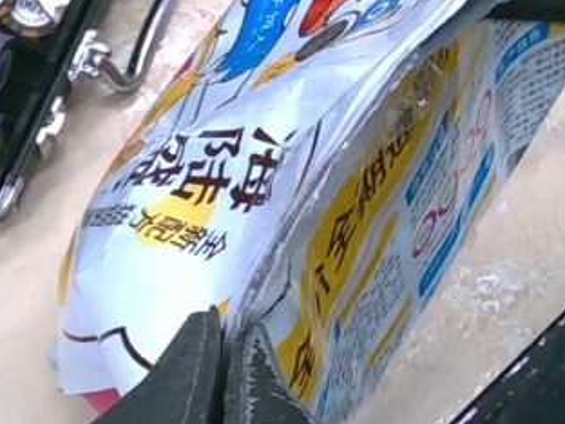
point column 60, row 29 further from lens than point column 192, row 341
yep
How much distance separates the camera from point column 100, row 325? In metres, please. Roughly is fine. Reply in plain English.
Looks like 0.17 metres.
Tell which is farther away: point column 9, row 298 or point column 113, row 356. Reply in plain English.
My answer is point column 9, row 298.
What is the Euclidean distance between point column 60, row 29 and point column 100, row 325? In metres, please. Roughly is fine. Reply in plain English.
Approximately 0.29 metres.
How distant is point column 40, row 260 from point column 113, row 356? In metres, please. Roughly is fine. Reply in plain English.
roughly 0.27 metres
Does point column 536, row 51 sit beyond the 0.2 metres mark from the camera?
yep
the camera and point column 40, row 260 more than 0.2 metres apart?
yep
